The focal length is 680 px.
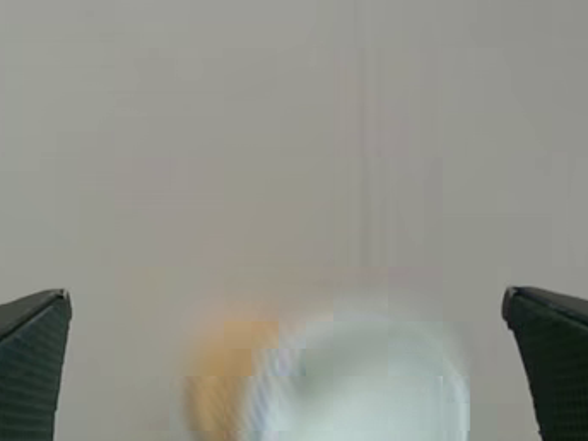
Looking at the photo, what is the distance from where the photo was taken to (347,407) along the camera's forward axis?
228mm

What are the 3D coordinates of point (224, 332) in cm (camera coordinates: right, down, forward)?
(-2.9, 4.7, 27.9)

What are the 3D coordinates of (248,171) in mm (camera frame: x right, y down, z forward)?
(-20, -21, 289)

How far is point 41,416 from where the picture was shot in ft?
0.278

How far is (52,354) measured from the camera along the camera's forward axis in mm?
90

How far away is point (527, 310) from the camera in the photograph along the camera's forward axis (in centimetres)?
10.2

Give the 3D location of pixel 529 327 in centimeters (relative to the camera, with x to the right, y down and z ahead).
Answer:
(3.4, 1.6, 10.1)

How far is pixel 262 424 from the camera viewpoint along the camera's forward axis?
8.02 inches

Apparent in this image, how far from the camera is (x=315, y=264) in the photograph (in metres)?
0.306

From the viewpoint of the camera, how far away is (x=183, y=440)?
0.260m

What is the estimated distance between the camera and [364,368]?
22.8 cm

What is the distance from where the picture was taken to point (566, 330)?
90mm

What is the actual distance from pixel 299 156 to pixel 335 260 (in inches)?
1.98
